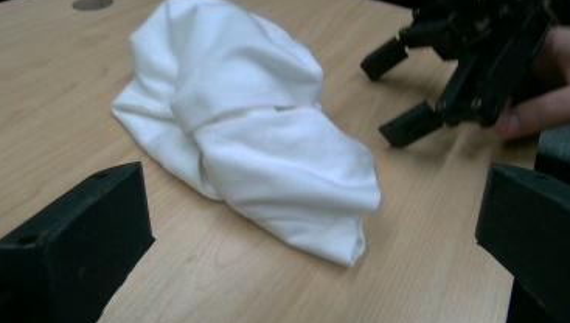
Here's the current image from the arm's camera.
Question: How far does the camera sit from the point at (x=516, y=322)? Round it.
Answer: around 0.17 m

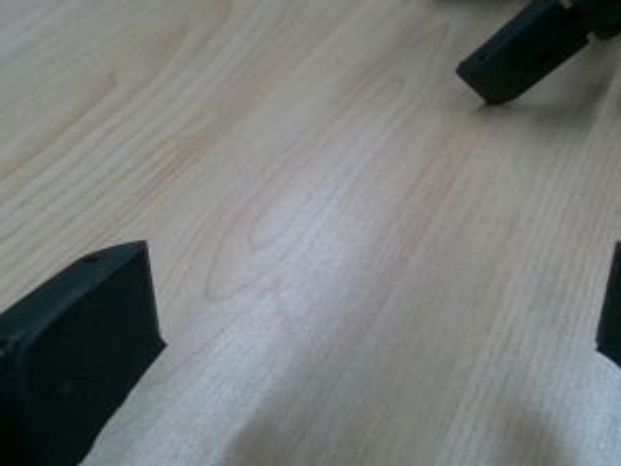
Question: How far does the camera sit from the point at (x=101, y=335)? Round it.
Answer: around 0.07 m

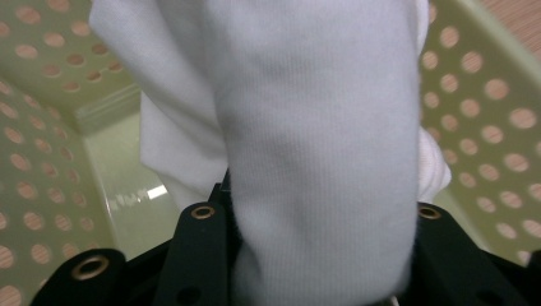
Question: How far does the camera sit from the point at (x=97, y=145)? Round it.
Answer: around 0.18 m

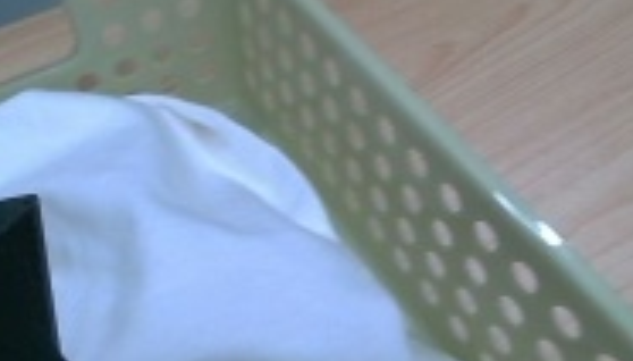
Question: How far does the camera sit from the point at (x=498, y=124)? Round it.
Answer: around 0.31 m

